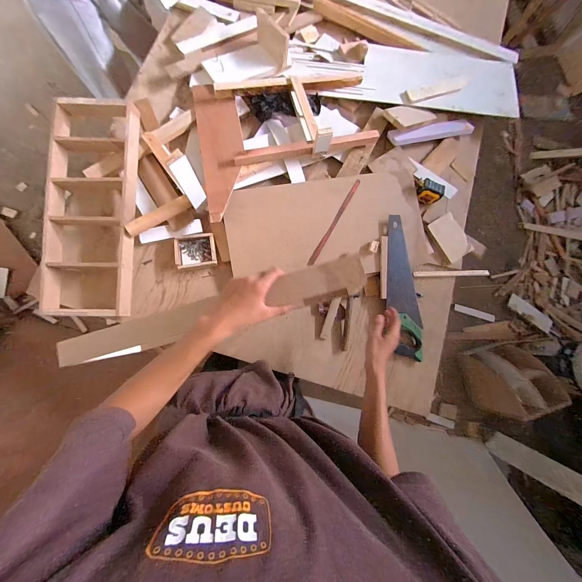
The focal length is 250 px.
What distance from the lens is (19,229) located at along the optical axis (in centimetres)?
143.1

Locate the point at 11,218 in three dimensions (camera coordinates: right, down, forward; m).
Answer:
(-1.578, -0.413, 1.435)

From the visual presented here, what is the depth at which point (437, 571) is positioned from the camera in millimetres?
239

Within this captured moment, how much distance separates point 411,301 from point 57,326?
5.757 feet

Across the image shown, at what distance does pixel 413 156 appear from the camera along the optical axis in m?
0.851

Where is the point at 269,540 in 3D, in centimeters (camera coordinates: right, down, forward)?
(-1.8, 20.1, 20.4)

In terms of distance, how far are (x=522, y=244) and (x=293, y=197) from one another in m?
1.736

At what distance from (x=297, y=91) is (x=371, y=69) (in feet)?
1.039

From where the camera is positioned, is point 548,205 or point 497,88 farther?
point 548,205

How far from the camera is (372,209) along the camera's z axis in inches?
30.58

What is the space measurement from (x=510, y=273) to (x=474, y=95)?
1.189 metres

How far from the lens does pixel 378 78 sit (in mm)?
870

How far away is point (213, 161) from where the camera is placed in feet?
2.485

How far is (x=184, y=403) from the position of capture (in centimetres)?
50.6

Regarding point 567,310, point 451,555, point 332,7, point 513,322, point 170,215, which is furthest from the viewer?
point 567,310

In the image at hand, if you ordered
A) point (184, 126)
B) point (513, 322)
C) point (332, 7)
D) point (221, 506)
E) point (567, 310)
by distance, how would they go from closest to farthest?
1. point (221, 506)
2. point (184, 126)
3. point (332, 7)
4. point (513, 322)
5. point (567, 310)

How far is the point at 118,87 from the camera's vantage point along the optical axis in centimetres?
106.2

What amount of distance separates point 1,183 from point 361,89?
2.145 meters

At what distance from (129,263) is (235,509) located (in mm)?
682

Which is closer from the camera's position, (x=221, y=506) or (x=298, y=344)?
(x=221, y=506)

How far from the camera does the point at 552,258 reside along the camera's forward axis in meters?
1.807

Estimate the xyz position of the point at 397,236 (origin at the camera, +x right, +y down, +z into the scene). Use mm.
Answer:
(323, -165, 767)
